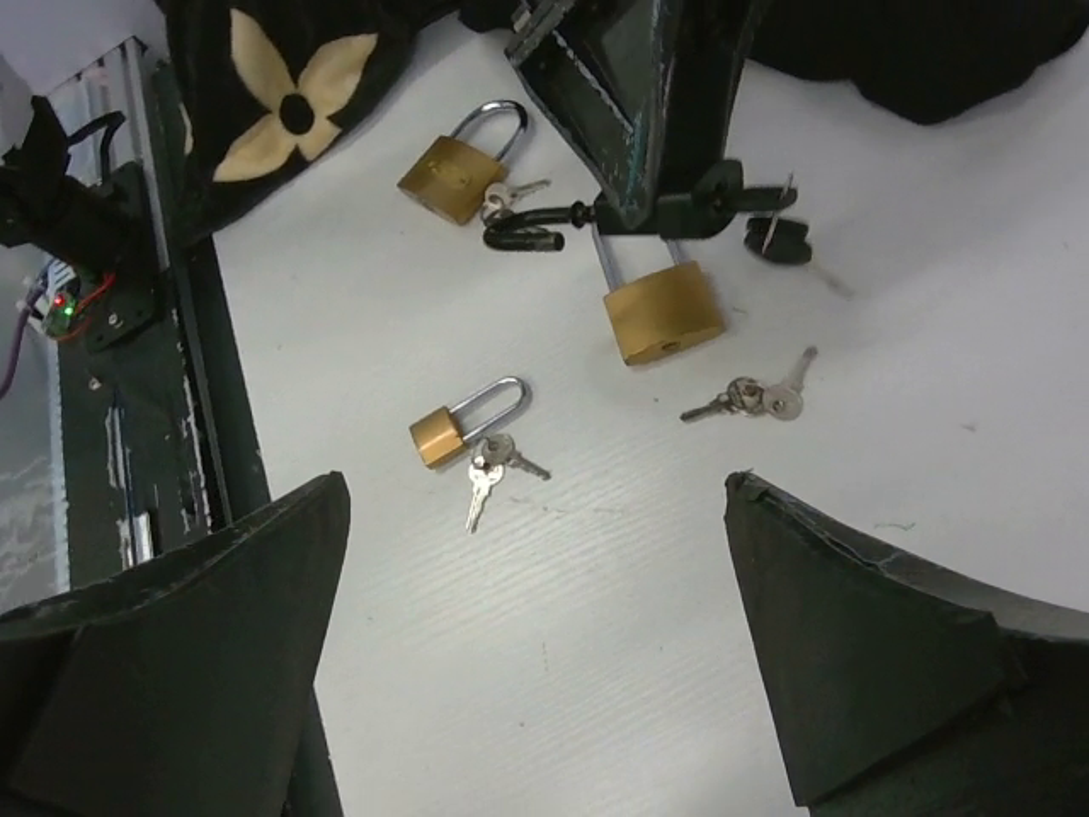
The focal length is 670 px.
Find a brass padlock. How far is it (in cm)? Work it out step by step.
Pixel: (439, 438)
Edges: (417, 448), (529, 392)
Span in pixels = √((529 - 417)² + (448 - 392)²) = 125 px
True span ≈ 7.3 cm
Depth = focal length · true span / span in pixels = 670 · 7.3 / 125 = 39.1 cm
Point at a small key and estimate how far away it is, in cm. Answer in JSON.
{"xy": [485, 475], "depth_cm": 38.1}
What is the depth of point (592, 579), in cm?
34.0
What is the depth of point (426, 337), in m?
0.433
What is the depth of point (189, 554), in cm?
9.6
